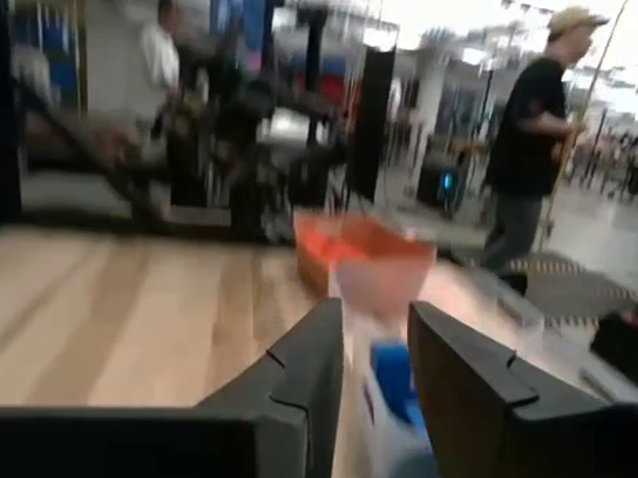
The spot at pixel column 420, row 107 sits 458.1cm from the camera.
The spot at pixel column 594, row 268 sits 400.6cm from the camera.
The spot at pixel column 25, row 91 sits 64.4cm from the camera.
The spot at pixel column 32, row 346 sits 40.9cm from the camera.
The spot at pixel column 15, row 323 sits 44.0cm from the camera.
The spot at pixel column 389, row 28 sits 440.1cm from the camera.
